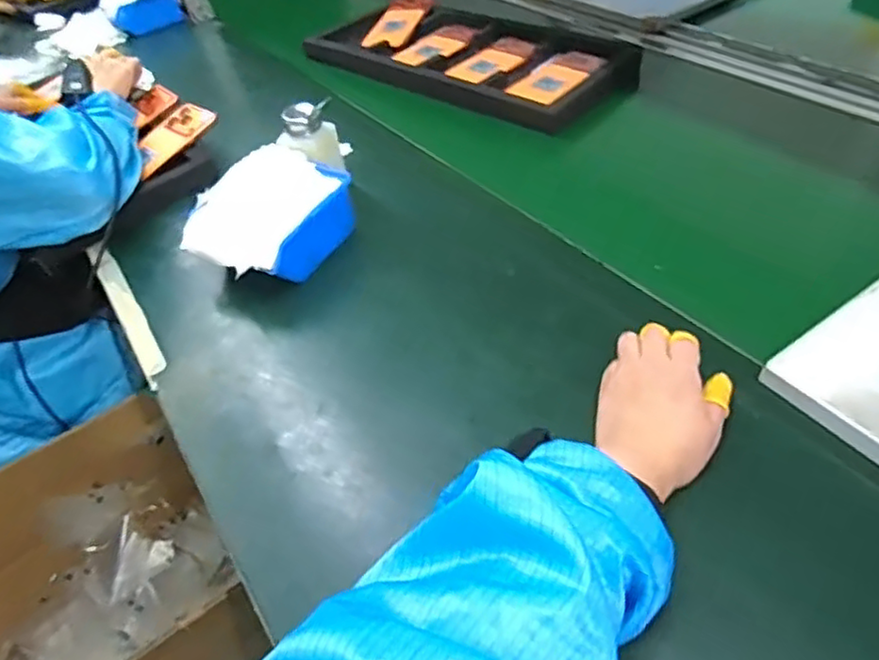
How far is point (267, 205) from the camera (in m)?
0.608
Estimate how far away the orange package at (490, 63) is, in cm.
94.5
